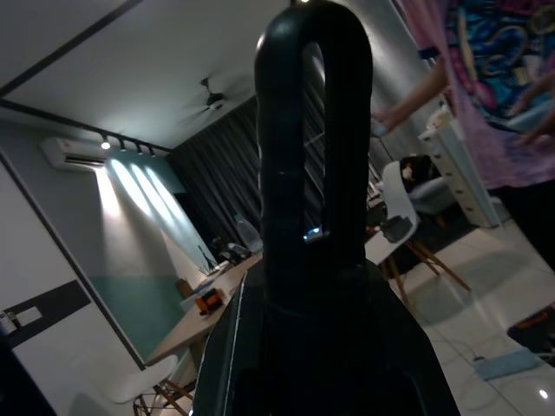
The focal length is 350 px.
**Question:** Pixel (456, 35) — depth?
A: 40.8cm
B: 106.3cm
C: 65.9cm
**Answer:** C

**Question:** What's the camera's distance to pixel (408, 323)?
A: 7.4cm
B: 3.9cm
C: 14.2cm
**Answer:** A

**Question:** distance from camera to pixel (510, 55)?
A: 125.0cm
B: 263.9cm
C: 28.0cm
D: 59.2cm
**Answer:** D

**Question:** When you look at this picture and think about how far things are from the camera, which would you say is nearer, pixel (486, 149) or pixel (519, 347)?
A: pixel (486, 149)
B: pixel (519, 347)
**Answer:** A

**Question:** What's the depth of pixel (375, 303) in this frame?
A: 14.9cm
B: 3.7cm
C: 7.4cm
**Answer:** C

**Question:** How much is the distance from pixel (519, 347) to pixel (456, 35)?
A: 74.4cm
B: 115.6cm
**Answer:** B

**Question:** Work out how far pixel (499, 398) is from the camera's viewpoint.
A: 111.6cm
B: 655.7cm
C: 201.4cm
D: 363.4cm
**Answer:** A

